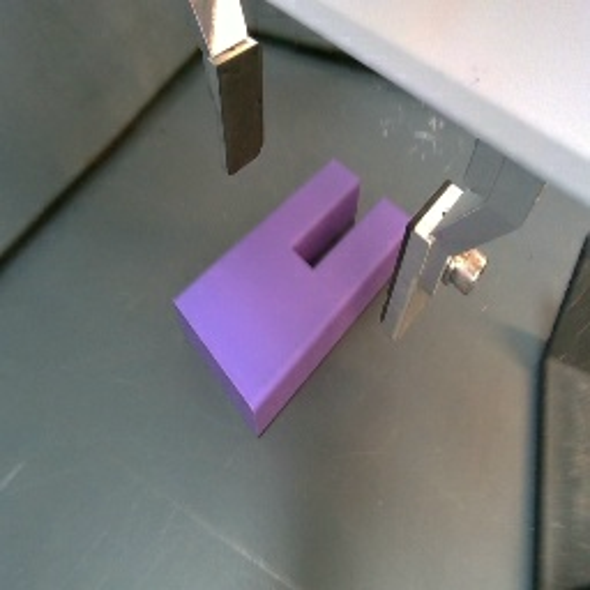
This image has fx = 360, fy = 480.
**Question:** how far away is the point at column 270, row 312 from the camera in this shot
Answer in centimetres. Number only.
**Answer:** 14.5

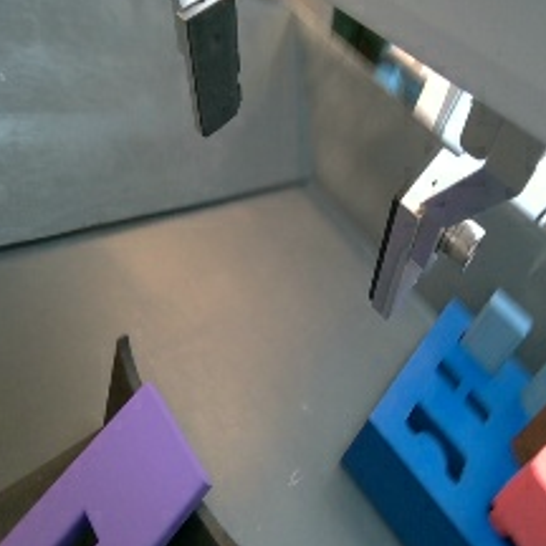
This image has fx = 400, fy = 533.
**Question:** how far away is the point at column 527, row 521 from the camera in this shot
Answer in centimetres. Number only.
**Answer:** 27.1

